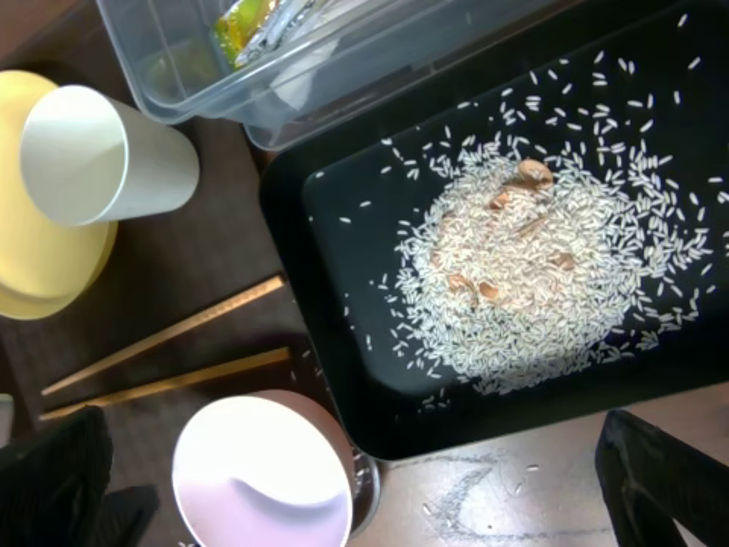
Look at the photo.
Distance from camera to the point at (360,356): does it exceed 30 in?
no
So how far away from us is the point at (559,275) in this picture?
Approximately 0.277 m.
